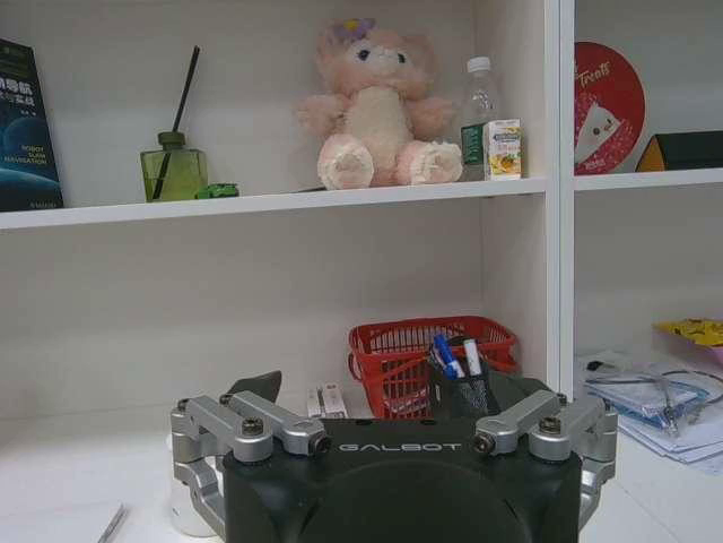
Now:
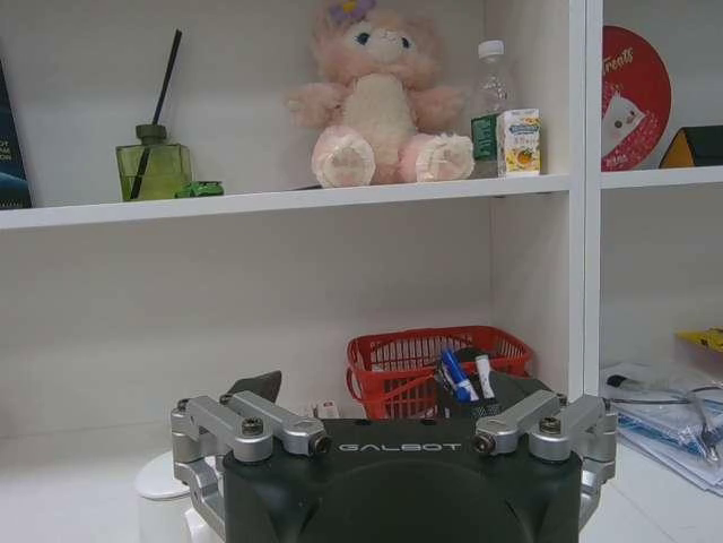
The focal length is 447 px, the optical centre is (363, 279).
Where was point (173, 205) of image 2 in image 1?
[192, 205]
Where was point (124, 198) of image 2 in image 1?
[147, 199]
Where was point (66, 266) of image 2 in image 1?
[93, 260]
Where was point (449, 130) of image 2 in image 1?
[440, 138]
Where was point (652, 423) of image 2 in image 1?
[621, 400]
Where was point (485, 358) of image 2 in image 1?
[472, 341]
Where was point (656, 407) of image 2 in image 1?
[626, 387]
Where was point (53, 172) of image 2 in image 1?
[82, 175]
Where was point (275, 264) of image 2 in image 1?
[283, 258]
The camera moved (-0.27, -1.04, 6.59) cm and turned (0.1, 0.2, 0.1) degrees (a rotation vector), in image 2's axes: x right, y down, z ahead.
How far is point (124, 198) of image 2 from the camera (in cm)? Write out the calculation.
Same point in image 1: (147, 199)
Lens distortion: small
Corrected for the turn = (147, 199) rotated by (-0.1, -0.2, -0.1) degrees = (145, 200)
Disparity in x = 145 - 124 = 21 px
Pixels from centre = 145 - 363 = -218 px
Depth = (focal length * move right - pixels from centre * move ahead) / disparity = (447 * (-0.27) - (-218) * 6.59) / 21 = (-120.69 - (-1436.62)) / 21 = 1315.93 / 21 = 62.7 cm
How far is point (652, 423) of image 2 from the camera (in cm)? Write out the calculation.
Same point in image 1: (621, 400)
Lens distortion: small
Corrected for the turn = (621, 400) rotated by (-0.1, -0.2, -0.1) degrees = (619, 400)
Disparity in x = 619 - 652 = -33 px
Pixels from centre = 619 - 363 = 256 px
Depth = (focal length * move right - pixels from centre * move ahead) / disparity = (447 * (-0.27) - 256 * 6.59) / (-33) = (-120.69 - 1687.04) / (-33) = -1807.73 / (-33) = 54.8 cm
